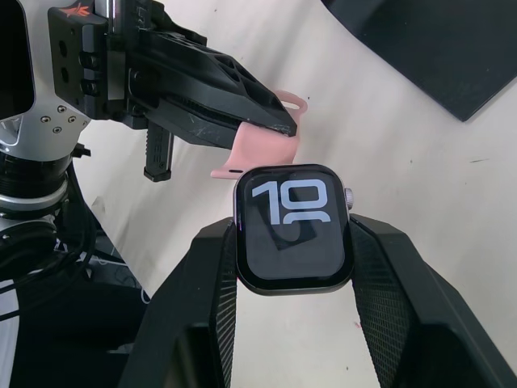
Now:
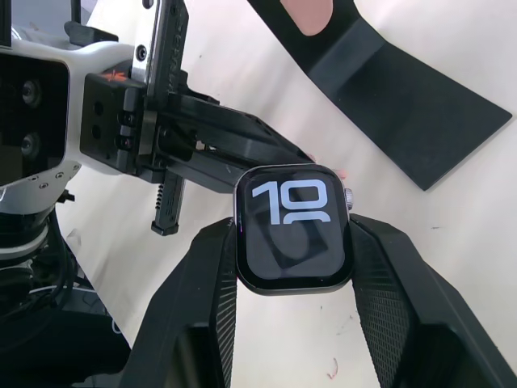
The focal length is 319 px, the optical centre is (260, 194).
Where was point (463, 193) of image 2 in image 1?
[510, 119]
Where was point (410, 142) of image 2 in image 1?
[446, 69]
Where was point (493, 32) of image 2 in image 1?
out of view
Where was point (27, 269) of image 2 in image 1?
[50, 224]
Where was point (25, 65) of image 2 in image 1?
out of view
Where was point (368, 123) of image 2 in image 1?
[397, 54]
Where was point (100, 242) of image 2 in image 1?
[121, 206]
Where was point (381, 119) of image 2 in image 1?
[412, 47]
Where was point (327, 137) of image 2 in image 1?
[351, 76]
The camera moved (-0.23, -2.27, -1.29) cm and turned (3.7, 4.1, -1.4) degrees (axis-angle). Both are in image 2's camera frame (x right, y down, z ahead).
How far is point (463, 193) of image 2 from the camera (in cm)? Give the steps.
Match in image 1: (510, 119)
Lens distortion: small
Without the rotation = (510, 119) rotated by (-3.7, -4.1, 1.4) degrees = (474, 149)
Shift in y = 149 - 193 = -44 px
Pixels from centre = 149 - 194 = -45 px
Depth = (focal length * move down - pixels from centre * move ahead) / shift = (319 * (-2.27) - (-45) * (-1.29)) / (-44) = (-724.13 - 58.05) / (-44) = -782.18 / (-44) = 17.8 cm
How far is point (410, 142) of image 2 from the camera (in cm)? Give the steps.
Match in image 1: (446, 69)
Lens distortion: small
Without the rotation = (446, 69) rotated by (-3.7, -4.1, 1.4) degrees = (416, 100)
Shift in y = 100 - 142 = -42 px
Pixels from centre = 100 - 194 = -94 px
Depth = (focal length * move down - pixels from centre * move ahead) / shift = (319 * (-2.27) - (-94) * (-1.29)) / (-42) = (-724.13 - 121.26) / (-42) = -845.39 / (-42) = 20.1 cm
